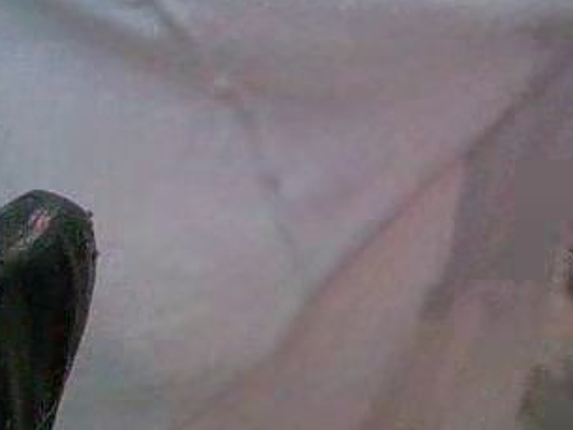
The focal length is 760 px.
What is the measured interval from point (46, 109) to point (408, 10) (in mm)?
148

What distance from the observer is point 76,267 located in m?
0.091

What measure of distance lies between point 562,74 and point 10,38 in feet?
0.951

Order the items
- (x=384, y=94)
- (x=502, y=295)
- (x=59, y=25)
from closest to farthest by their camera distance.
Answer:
(x=59, y=25)
(x=384, y=94)
(x=502, y=295)

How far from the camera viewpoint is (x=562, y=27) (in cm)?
37.3

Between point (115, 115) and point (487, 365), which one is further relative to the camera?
point (487, 365)

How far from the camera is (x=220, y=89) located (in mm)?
278

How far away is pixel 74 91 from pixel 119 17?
0.098 ft

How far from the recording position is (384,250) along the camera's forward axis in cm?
40.0

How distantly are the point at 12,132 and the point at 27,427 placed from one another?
18.3 cm

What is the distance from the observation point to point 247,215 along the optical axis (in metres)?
0.316

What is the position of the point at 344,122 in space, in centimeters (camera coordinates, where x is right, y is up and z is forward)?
(2.5, 4.0, 32.3)

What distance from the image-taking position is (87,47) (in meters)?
0.241

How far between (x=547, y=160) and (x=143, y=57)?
28.3 centimetres

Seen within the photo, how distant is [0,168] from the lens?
248 millimetres

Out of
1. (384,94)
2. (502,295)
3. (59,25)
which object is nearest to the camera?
(59,25)

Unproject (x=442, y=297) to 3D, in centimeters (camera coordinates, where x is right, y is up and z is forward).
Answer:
(9.6, -5.0, 47.0)

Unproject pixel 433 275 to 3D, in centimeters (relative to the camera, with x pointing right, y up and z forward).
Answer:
(8.5, -3.5, 44.5)

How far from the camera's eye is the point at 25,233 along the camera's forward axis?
0.272 feet

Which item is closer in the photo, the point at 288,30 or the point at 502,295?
the point at 288,30

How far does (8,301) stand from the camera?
0.236ft

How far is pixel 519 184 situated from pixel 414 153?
0.395 ft
